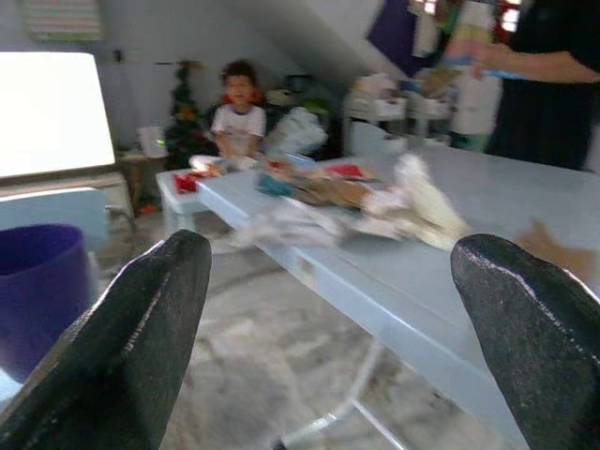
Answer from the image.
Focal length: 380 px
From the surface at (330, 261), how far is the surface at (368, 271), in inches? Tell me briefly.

Roughly 1.9 in.

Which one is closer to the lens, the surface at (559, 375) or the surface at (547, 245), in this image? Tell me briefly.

Should be the surface at (559, 375).

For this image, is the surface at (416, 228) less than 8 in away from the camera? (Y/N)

N.

